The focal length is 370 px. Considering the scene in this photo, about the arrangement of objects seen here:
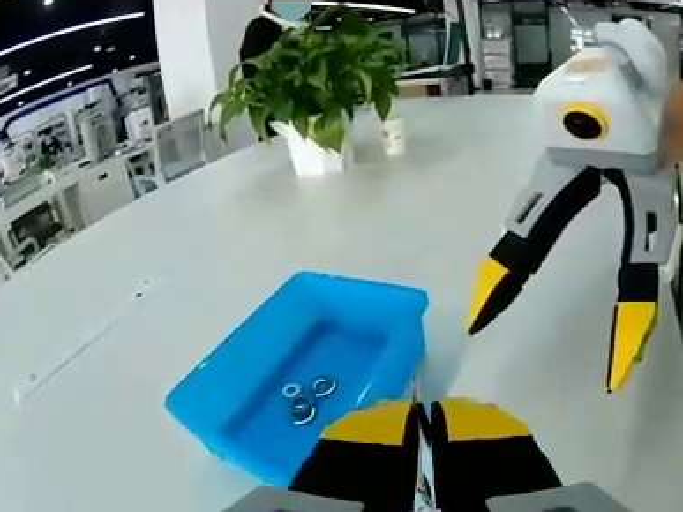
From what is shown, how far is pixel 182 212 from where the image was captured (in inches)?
29.43

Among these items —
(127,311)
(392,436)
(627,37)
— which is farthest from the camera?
(127,311)

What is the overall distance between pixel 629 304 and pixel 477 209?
1.152ft

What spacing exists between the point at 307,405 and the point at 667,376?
26.1 cm

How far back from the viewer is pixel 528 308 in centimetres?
28.9

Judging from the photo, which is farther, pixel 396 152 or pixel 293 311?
pixel 396 152

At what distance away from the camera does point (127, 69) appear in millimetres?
4746

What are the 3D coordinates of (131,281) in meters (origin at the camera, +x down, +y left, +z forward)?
(0.042, 0.323, 0.502)

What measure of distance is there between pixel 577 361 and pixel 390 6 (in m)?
5.906

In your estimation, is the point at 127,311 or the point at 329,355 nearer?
the point at 329,355

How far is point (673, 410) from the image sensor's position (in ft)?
0.507

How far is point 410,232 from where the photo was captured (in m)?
0.460

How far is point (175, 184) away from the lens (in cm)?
101.8

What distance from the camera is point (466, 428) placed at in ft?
0.284

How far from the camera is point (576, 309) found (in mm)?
269

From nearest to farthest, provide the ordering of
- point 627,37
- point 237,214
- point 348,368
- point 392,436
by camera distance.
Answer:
point 392,436 → point 627,37 → point 348,368 → point 237,214

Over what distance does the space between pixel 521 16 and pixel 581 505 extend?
6.114 m

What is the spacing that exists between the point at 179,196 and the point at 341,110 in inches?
19.52

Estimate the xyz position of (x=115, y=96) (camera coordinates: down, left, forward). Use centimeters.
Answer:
(-237.2, 376.0, 476.4)

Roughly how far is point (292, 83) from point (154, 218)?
42.1 cm

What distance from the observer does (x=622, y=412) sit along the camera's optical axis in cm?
17.4

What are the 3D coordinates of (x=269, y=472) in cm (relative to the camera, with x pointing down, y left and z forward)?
(10.7, 4.1, 16.2)

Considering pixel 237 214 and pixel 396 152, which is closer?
pixel 237 214
